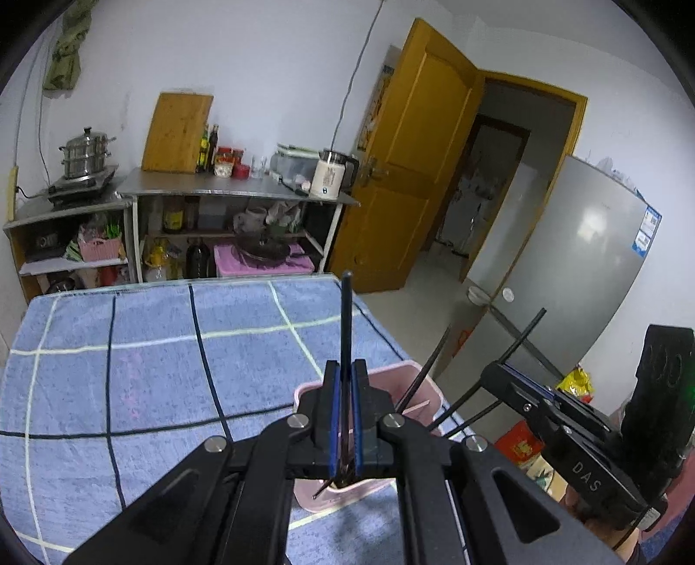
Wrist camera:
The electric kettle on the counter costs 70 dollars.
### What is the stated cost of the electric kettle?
70 dollars

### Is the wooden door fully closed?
No

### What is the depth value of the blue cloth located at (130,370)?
It's 0.29 m away.

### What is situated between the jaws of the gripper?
A thin, dark stick is between the jaws of the gripper.

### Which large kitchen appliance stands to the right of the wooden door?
Refrigerator

